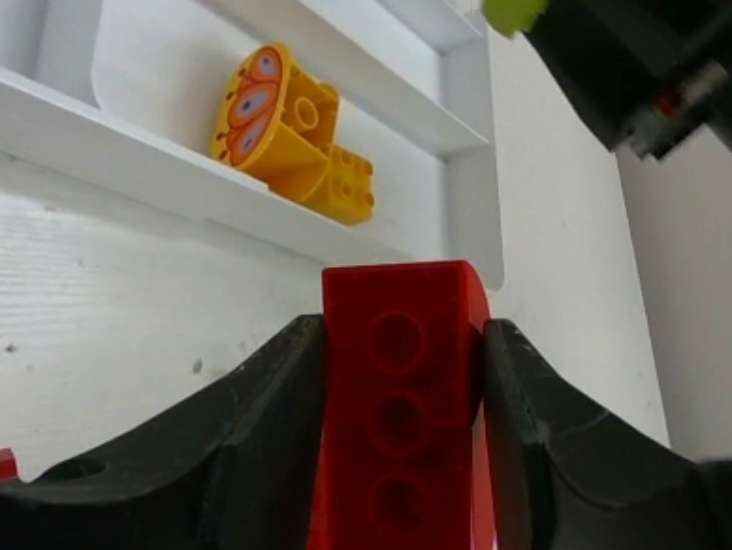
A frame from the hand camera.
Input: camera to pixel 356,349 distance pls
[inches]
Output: About 5.7 in
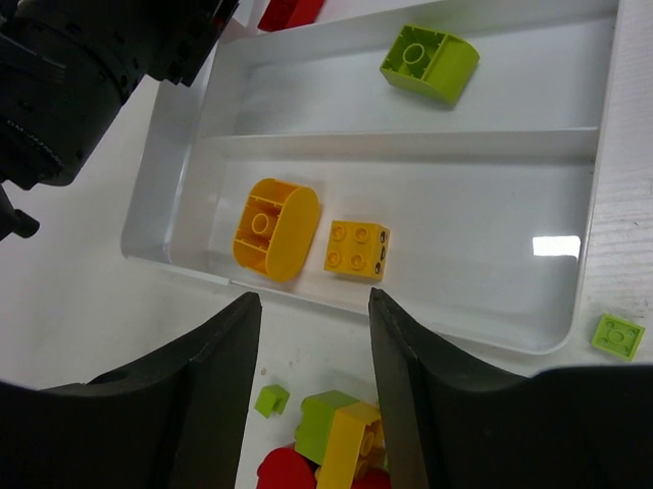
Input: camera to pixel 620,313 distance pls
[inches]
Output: About 7.3 in
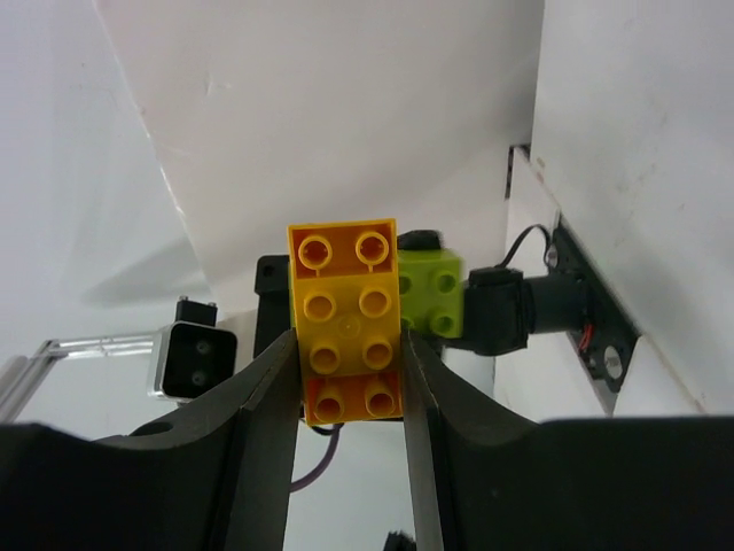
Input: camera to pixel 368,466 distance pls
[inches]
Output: About 41.2 in
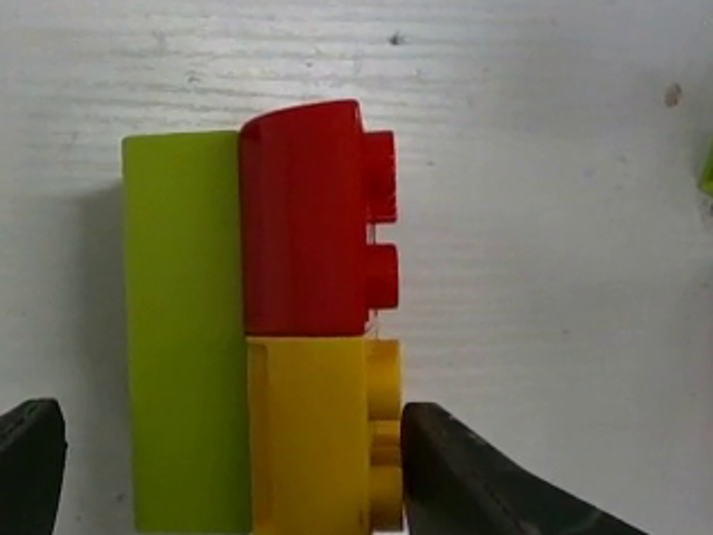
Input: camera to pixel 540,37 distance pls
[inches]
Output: About 7.9 in
